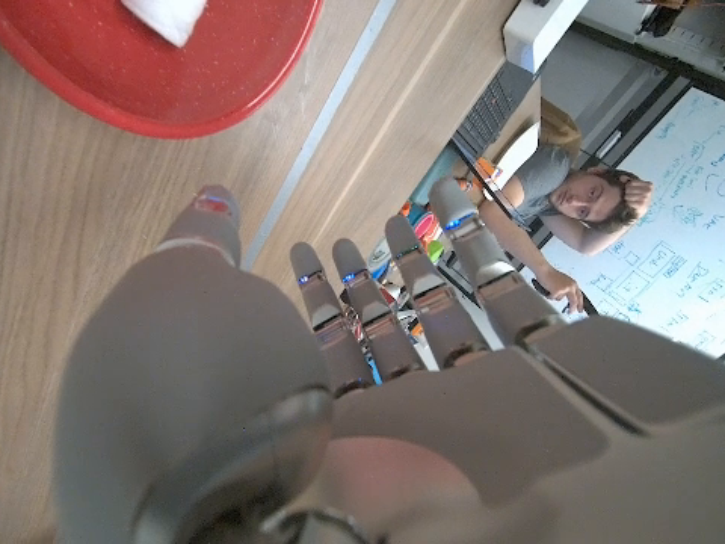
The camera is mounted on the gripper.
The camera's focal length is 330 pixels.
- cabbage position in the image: not in the image
- distant one of the bowl near 213,91, the point at 674,179: the point at 674,179
